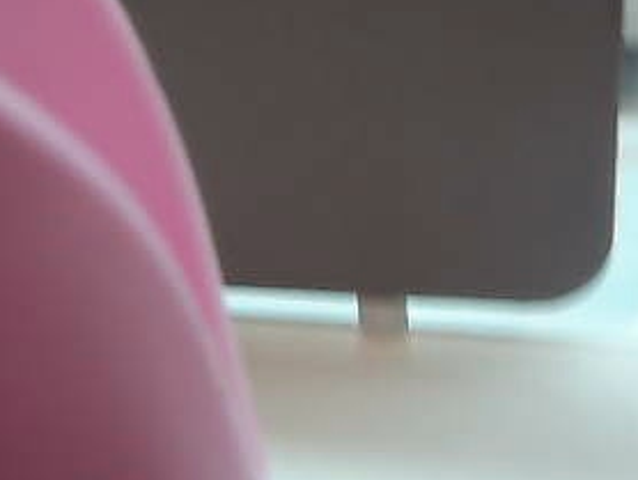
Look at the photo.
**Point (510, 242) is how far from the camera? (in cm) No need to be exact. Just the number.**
46

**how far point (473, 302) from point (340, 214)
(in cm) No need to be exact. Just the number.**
7

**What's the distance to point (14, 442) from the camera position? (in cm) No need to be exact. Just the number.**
7

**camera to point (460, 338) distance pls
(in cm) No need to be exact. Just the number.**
50

